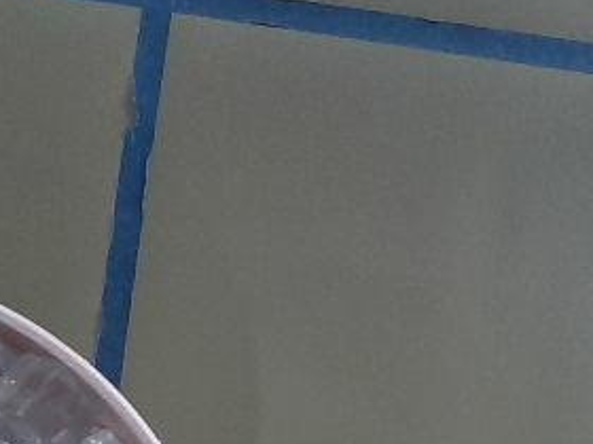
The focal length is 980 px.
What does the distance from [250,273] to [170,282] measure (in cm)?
2.7

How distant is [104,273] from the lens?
0.328m

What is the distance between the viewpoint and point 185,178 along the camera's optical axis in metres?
0.331

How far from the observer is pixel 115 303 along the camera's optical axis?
12.89 inches

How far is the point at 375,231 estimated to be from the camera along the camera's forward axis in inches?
13.15

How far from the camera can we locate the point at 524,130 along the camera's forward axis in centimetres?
33.8

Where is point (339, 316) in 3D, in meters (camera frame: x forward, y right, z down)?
(0.332, 0.015, 0.032)

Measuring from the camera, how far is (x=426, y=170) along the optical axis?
336 mm

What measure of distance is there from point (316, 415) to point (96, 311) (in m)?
0.083

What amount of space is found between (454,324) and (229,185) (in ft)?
0.295

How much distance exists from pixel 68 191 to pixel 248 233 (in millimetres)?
62

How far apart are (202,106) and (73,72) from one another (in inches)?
1.74

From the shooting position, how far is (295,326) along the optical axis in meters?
0.331

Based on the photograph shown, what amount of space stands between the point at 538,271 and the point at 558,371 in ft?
0.115

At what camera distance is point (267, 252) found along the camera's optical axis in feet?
1.087

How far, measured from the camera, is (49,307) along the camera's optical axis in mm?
326

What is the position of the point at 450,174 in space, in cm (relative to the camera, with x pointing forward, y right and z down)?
(33.6, 5.2, -1.6)

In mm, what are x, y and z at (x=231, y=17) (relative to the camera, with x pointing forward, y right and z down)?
(334, -22, -68)
